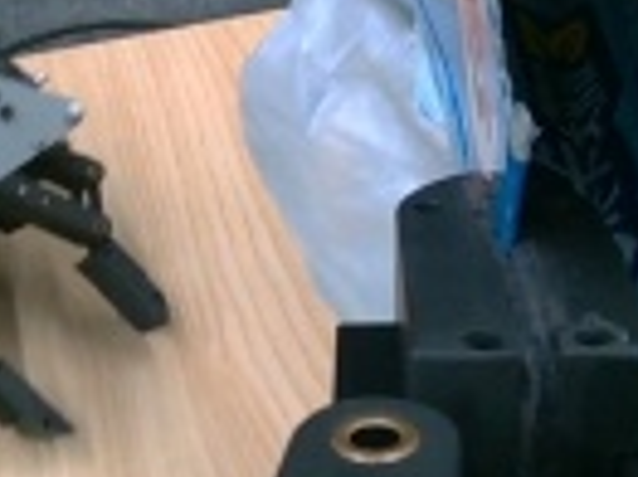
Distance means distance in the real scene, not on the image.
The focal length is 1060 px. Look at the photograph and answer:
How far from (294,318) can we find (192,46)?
18.5cm

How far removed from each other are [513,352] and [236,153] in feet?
1.44

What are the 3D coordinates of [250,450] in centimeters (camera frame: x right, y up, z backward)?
(-2.5, -8.1, -41.3)

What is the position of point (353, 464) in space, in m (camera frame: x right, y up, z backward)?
(0.002, -0.015, -0.070)

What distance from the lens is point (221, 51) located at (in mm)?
560

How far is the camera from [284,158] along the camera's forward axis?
258 millimetres

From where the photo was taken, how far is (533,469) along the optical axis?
8.1cm

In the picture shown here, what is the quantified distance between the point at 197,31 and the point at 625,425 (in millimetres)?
516

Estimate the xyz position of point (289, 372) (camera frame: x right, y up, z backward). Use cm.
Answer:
(-1.1, -5.4, -43.4)

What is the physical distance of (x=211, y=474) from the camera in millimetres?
406

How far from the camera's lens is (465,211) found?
107 mm

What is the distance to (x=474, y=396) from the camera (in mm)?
79

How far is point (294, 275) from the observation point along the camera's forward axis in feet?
1.53

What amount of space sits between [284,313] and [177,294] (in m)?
0.05

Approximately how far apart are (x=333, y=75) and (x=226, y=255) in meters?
0.24

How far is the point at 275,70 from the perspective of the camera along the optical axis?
0.824 feet

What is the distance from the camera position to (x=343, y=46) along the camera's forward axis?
23.1 centimetres
